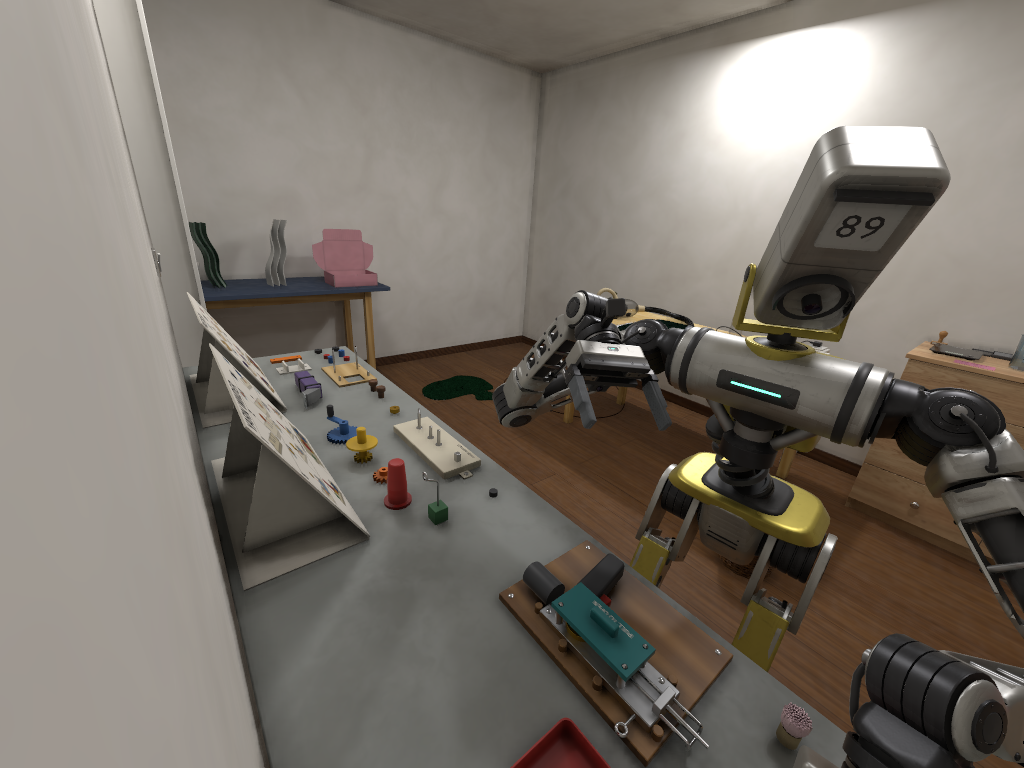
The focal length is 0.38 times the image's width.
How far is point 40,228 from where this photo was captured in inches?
2.87

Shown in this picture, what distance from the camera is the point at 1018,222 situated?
192.9 centimetres

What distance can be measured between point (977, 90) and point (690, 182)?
1401 millimetres

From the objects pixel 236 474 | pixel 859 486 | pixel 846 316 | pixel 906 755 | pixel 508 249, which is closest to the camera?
pixel 906 755

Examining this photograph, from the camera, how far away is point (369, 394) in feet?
4.27

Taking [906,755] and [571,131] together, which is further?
[571,131]

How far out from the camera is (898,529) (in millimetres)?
2144

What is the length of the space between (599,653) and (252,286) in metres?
3.04

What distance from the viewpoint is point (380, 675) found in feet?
1.72

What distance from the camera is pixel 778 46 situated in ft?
8.19

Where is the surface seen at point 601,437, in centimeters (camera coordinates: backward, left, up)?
(-285.5, -60.8, -36.4)

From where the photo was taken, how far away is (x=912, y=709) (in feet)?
0.98

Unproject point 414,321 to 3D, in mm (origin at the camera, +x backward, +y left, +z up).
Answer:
(-3942, 915, 587)

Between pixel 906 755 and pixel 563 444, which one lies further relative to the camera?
pixel 563 444

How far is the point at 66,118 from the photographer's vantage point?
0.451ft

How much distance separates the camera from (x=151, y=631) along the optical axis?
0.08 m

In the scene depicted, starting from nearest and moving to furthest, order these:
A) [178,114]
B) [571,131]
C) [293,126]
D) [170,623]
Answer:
[170,623] < [178,114] < [293,126] < [571,131]

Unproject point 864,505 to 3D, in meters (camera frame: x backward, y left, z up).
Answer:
(-2.243, -1.882, -0.649)

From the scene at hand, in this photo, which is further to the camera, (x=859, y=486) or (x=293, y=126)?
(x=293, y=126)

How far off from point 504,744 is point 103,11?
85.12 inches

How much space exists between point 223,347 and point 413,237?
111.80 inches

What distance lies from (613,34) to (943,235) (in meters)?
2.44

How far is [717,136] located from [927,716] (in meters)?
3.38
